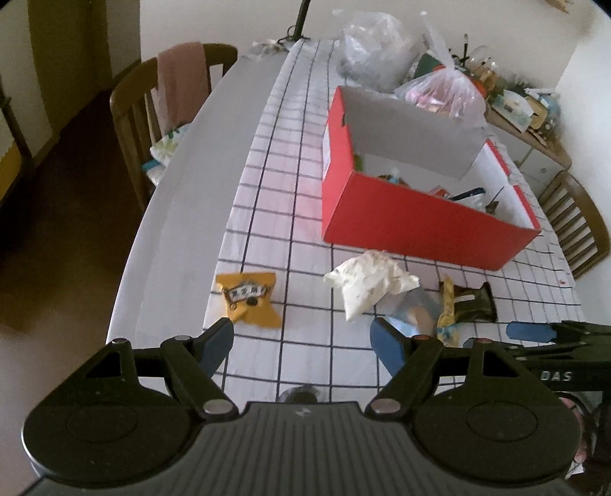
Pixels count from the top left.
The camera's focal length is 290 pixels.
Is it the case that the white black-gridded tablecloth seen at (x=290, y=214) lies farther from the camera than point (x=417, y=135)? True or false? False
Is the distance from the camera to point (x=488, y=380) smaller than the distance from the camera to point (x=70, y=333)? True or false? True
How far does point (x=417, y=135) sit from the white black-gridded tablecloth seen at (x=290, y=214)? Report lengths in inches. 10.3
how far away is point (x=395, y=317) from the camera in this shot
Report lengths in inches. 10.9
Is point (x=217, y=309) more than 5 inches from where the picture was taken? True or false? True
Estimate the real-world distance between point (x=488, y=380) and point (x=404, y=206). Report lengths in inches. 8.9
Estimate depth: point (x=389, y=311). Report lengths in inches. 11.6
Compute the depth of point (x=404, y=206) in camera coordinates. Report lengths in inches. 10.4
